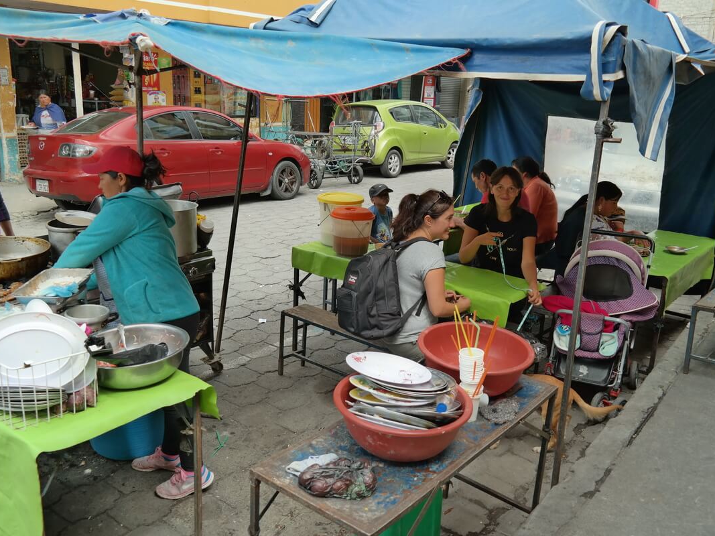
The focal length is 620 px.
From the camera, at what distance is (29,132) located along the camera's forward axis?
36.9 ft

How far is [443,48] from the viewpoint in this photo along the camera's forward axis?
12.8 feet

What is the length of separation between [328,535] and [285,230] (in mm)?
6401

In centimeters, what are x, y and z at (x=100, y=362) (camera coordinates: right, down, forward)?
(-100, 37, 241)

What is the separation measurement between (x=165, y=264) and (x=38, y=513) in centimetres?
139

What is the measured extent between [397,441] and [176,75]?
1312cm

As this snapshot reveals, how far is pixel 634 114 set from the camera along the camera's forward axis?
10.7 ft

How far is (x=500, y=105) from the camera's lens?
24.5ft

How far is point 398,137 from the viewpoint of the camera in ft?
45.7

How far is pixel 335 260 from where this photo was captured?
4.67 metres

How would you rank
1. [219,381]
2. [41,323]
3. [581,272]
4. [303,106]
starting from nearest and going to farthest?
[41,323] < [581,272] < [219,381] < [303,106]

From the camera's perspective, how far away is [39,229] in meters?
8.30

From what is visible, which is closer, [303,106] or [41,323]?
[41,323]

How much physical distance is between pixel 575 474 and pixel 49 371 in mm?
2918

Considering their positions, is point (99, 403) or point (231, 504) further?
point (231, 504)

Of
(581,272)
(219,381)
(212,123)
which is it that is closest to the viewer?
(581,272)

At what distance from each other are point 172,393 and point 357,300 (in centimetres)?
137

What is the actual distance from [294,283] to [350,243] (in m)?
0.71

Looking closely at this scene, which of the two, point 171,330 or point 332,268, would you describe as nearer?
point 171,330

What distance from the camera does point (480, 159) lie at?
25.4ft

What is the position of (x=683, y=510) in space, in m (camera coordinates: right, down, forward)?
(1.75, 1.30, 3.38)

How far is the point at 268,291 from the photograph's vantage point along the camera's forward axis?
6520 mm

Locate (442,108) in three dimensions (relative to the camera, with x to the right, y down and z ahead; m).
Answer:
(2.90, -5.46, 21.33)
